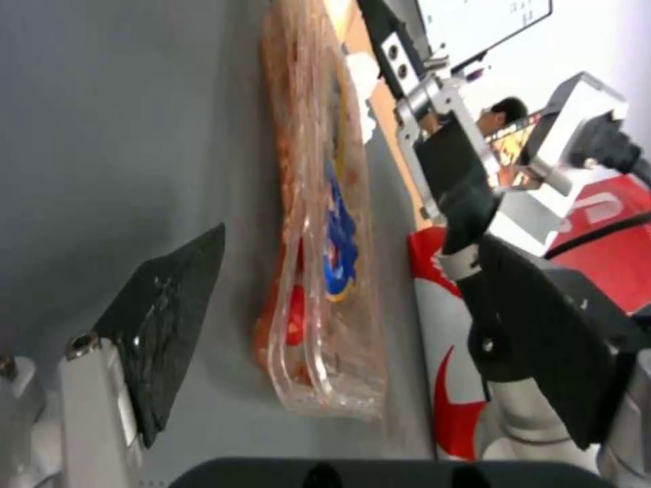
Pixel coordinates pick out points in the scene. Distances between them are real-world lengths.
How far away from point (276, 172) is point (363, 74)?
0.20m

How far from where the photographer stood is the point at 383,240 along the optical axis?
392 mm

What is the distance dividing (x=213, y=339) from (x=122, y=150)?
6.5 centimetres

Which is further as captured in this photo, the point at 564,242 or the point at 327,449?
the point at 564,242

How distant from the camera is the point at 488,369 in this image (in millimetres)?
209

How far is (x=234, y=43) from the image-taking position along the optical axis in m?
0.20

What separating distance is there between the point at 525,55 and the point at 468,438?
10.976ft

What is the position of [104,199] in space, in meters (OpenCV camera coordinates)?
(-0.073, -0.012, 0.110)

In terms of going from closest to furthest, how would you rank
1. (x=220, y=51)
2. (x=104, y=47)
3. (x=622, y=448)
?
1. (x=622, y=448)
2. (x=104, y=47)
3. (x=220, y=51)

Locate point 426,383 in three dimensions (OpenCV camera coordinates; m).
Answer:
(0.130, 0.132, 0.424)

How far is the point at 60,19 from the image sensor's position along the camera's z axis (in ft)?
0.36

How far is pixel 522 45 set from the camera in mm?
2857

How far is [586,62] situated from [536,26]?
23.72 inches

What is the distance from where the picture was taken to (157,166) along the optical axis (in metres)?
0.13

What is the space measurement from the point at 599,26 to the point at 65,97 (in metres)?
3.74

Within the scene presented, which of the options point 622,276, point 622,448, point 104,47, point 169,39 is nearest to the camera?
point 622,448

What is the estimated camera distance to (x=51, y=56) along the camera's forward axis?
0.10 metres

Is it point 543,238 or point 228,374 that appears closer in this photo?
point 228,374

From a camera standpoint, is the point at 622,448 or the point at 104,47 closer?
the point at 622,448

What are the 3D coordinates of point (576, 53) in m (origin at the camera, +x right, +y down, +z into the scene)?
(2.189, -1.260, 2.860)

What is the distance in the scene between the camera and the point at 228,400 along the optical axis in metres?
0.14

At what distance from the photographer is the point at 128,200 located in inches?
4.62
